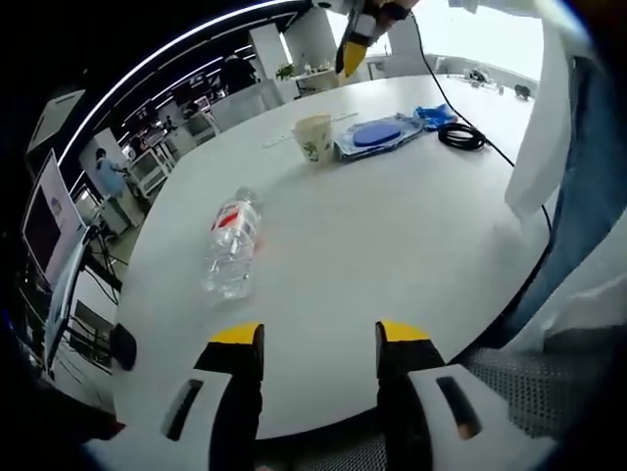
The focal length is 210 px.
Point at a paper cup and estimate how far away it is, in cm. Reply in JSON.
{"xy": [313, 136], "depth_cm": 31.4}
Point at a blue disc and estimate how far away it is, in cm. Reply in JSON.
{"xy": [378, 135], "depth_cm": 37.0}
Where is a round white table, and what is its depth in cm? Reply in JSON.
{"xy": [392, 256], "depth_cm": 20.5}
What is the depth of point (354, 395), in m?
0.13
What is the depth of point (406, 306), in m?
0.17
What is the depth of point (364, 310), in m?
0.18
